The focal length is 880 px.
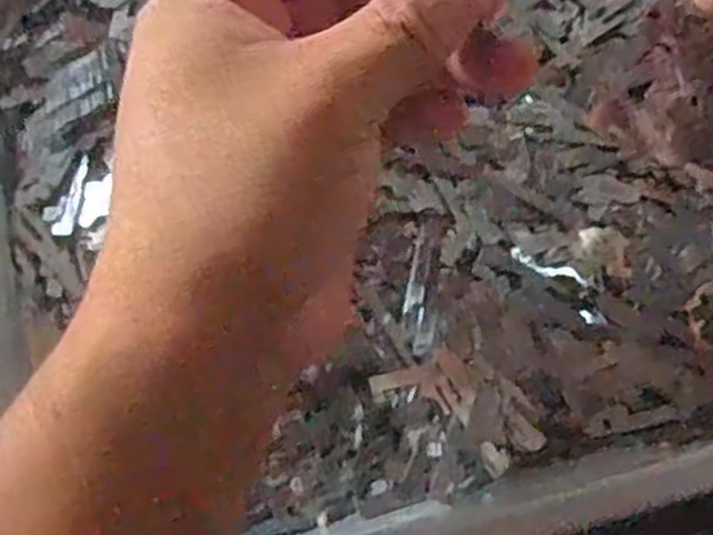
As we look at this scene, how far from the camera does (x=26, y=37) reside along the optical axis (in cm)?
32.7

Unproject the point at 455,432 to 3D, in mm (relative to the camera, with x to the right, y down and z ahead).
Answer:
(32, 53, 281)

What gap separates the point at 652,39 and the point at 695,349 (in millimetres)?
123

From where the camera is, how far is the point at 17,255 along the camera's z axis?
1.005 ft

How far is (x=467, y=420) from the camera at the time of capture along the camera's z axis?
0.283 metres

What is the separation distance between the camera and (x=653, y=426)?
28.3cm

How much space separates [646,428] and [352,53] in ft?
0.532

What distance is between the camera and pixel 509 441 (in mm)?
283

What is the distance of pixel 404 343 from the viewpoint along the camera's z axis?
0.288 m

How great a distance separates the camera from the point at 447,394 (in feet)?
0.931

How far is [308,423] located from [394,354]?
0.036m

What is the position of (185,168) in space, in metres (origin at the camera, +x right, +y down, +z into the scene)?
(-0.037, -0.022, 0.195)

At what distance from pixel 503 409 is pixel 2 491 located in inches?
6.06

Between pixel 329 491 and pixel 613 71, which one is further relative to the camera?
pixel 613 71

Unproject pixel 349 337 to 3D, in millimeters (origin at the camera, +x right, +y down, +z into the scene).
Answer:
(-2, 23, 291)

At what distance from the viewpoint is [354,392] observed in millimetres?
289

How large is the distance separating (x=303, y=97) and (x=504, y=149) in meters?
0.137

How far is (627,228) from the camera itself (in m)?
0.305

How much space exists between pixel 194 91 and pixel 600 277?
0.161 m
